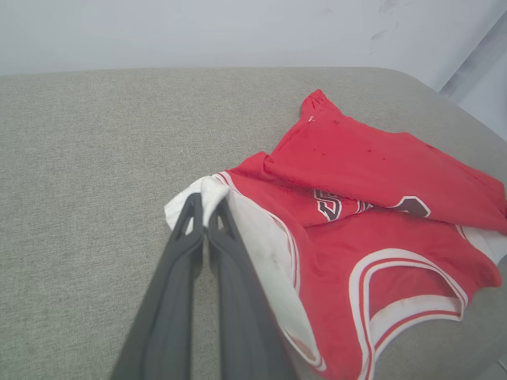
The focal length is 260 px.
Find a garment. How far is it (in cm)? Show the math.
Position in the image: (379, 234)
Opposite edges: (276, 146), (451, 319)
Span in the image = √((451 - 276)² + (319 - 146)²) = 246 px
Actual span ≈ 23.5 cm
Depth = focal length × actual span / span in the image = 260 × 23.5 / 246 = 24.8 cm
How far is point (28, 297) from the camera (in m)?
0.180
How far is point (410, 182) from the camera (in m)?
0.288
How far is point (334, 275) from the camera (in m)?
0.223
